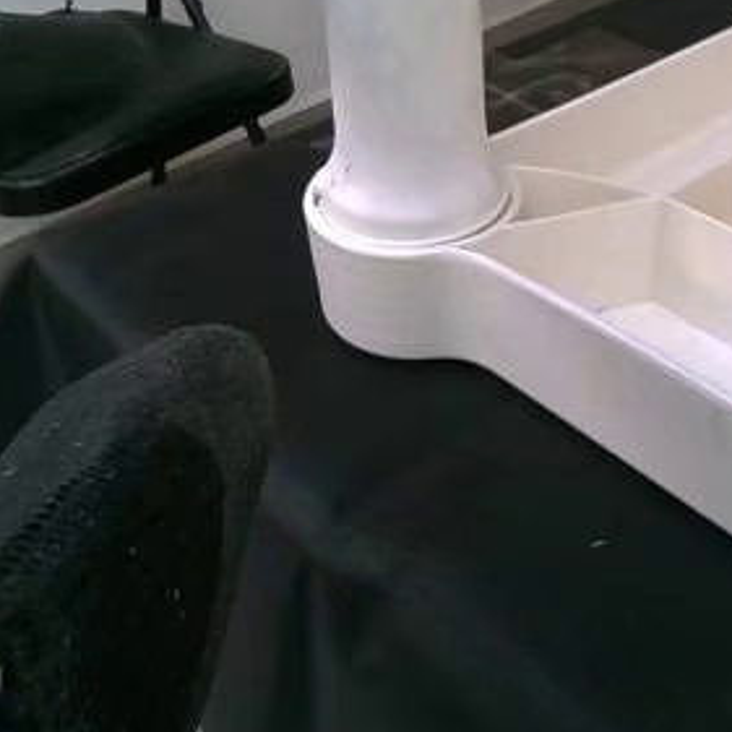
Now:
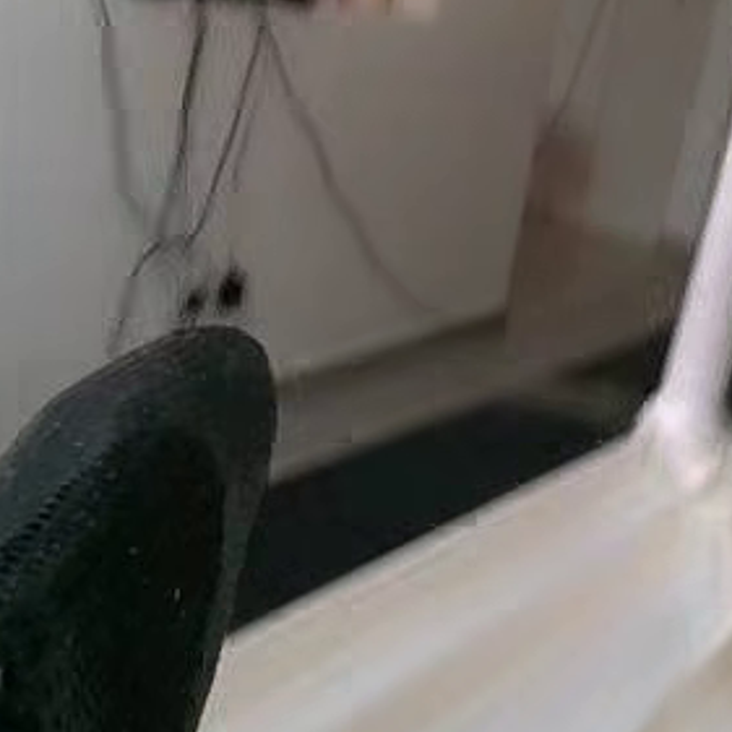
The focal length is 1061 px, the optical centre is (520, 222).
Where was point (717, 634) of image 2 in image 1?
out of view
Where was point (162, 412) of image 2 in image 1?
on the gripper
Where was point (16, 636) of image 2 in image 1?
on the gripper
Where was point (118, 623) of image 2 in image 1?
on the gripper
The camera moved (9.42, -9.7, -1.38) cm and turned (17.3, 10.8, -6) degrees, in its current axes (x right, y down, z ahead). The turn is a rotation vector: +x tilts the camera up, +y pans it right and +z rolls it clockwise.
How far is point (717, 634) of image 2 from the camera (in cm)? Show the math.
Same point in image 1: out of view, so can't triangulate
Estimated depth ≈ 43.2 cm
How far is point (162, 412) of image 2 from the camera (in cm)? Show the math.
Same point in image 1: it moves with the camera, so can't triangulate
Estimated depth ≈ 7.5 cm
